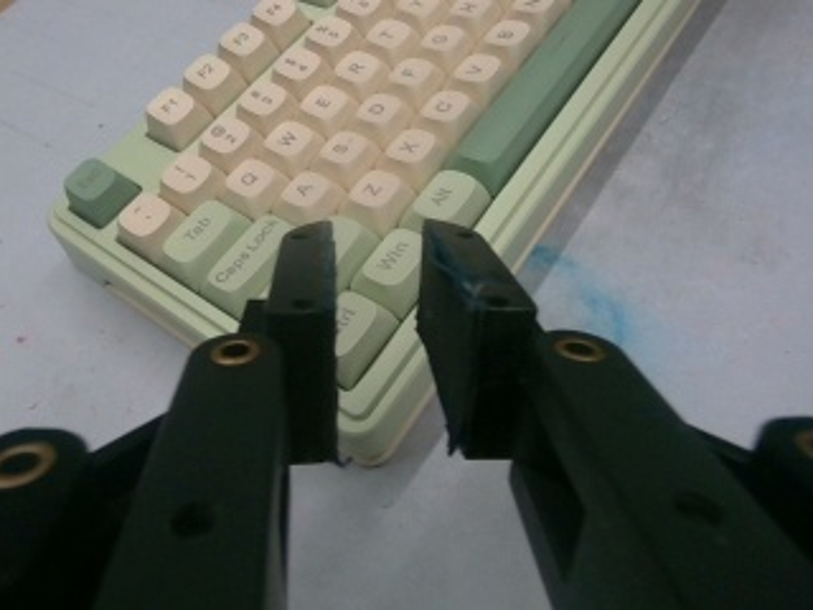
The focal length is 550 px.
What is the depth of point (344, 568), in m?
0.14
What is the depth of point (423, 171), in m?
0.16
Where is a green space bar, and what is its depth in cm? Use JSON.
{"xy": [489, 156], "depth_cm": 15.7}
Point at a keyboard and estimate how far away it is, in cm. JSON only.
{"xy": [372, 115], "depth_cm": 17.5}
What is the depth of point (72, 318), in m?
0.20
